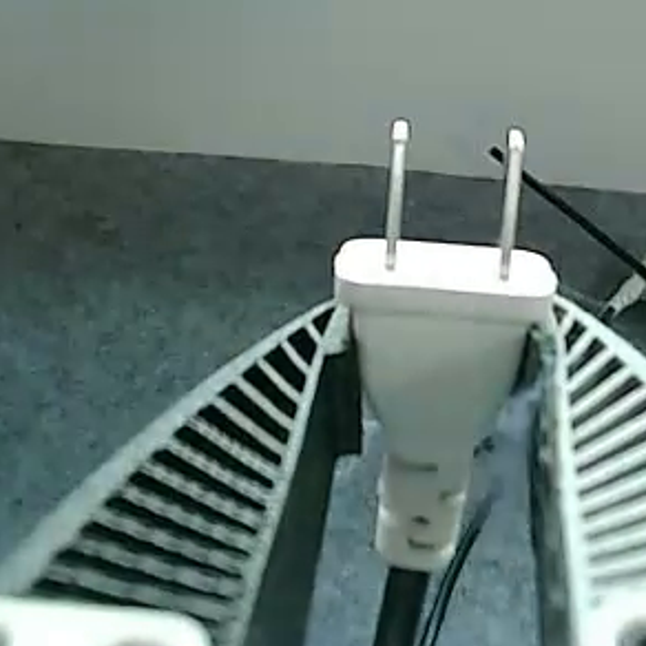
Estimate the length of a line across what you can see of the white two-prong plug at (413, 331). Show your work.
Real span ≈ 2.5 cm
Opposite edges: (337, 300), (513, 372)
Span in the image = √((513 - 337)² + (372 - 300)²) = 190 px
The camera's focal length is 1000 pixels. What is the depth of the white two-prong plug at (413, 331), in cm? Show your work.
Depth = focal length · real span / span in the image = 1000 · 2.5 / 190 = 13.2 cm
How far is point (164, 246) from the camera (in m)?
0.51
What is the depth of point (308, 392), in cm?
11.5
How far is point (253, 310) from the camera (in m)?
0.49
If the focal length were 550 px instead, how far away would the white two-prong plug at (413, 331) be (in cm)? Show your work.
Depth = focal length · real span / span in the image = 550 · 2.5 / 190 = 7.2 cm
